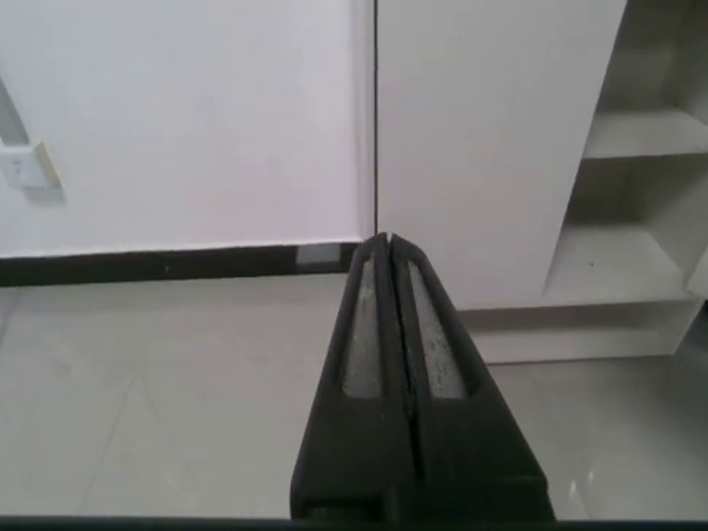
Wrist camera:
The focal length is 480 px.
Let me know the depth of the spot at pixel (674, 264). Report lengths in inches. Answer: 26.3 in.
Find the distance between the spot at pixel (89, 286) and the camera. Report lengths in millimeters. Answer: 837 mm.
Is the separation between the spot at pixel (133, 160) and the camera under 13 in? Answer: Nope.
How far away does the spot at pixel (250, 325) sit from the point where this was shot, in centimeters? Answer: 77.3 cm.
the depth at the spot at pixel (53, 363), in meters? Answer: 0.726 m.
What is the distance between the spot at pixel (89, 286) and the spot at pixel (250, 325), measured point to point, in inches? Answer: 12.3 in.
